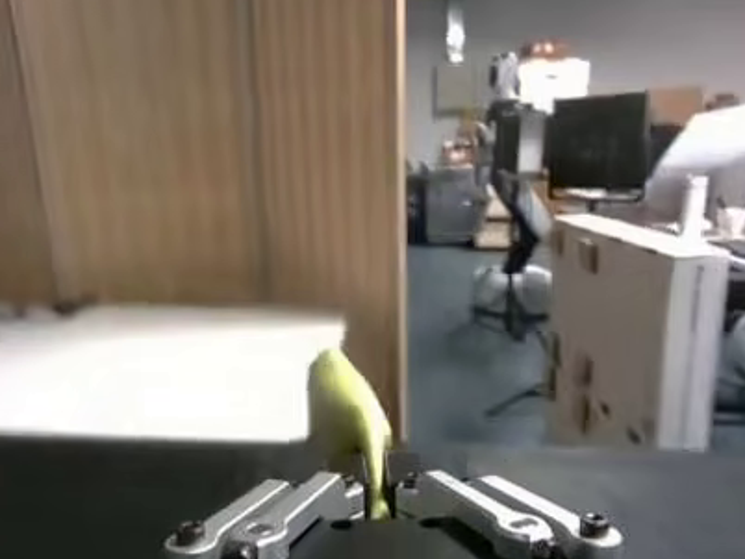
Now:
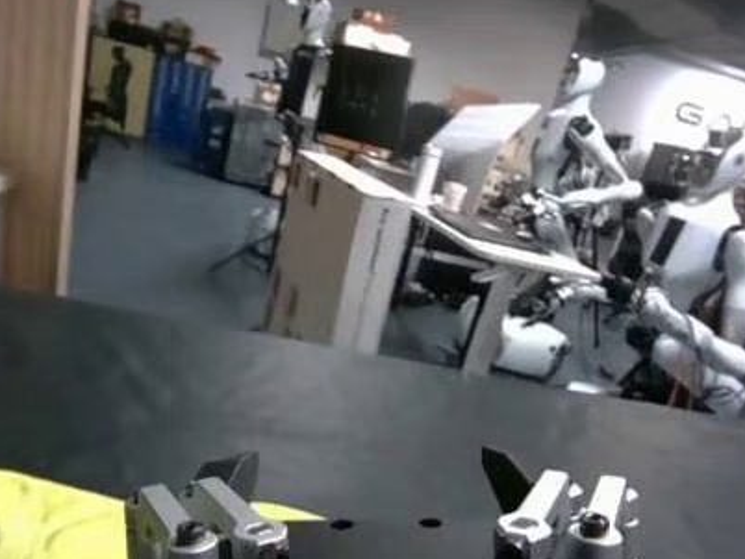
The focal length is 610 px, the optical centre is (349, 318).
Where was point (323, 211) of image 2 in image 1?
[610, 278]
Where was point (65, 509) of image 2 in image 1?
out of view
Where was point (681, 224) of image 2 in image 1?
out of view
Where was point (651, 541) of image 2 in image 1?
out of view
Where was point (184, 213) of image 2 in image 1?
[407, 286]
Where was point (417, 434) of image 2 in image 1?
out of view
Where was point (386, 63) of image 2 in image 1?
[616, 104]
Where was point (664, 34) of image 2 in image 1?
out of view
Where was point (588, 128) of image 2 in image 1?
out of view
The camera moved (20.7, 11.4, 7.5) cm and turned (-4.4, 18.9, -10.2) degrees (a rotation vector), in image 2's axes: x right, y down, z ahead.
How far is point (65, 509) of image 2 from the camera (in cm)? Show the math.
In image 1: out of view, so can't triangulate
Estimated depth: about 32.1 cm
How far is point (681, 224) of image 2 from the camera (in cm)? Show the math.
In image 1: out of view, so can't triangulate
Estimated depth: about 199.4 cm
